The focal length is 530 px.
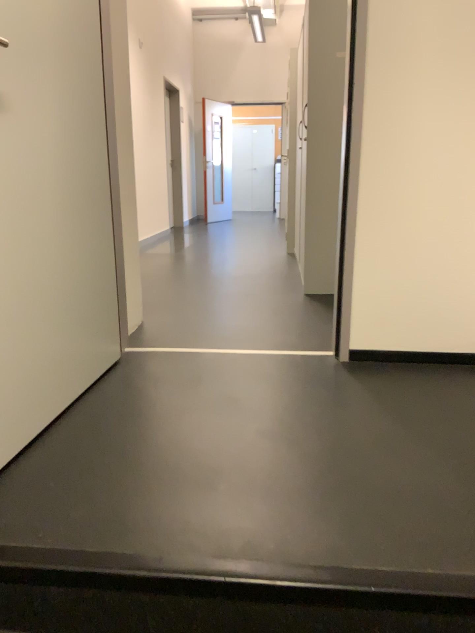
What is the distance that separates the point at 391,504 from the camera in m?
1.20

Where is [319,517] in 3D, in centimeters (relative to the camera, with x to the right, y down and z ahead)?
(18, 45, 115)

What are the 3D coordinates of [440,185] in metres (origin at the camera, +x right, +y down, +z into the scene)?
(0.76, -0.46, 1.97)

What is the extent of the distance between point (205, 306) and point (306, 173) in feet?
3.58

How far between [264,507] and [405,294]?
1.18 meters

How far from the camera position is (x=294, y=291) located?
136 inches

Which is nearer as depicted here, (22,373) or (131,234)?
(22,373)

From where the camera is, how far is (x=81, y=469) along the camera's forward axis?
1.35 m

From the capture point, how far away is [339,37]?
3.08 metres

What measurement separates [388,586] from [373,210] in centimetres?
138

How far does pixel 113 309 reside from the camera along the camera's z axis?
2.15 m

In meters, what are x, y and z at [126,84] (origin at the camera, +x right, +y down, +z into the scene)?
(-0.51, -1.05, 2.45)

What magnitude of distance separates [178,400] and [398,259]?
997 mm

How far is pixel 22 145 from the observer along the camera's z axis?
1382mm

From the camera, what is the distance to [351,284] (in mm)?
2082

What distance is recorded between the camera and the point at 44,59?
150 centimetres

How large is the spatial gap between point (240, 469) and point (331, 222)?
2.27 meters

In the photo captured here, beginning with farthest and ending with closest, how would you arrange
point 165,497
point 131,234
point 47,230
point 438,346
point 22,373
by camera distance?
point 131,234 → point 438,346 → point 47,230 → point 22,373 → point 165,497

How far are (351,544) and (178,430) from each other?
0.65 m

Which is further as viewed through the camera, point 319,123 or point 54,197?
point 319,123

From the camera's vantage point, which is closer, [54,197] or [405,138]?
[54,197]

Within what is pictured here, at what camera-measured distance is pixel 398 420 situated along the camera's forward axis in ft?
5.31

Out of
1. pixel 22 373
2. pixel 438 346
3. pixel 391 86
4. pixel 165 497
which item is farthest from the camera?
pixel 438 346
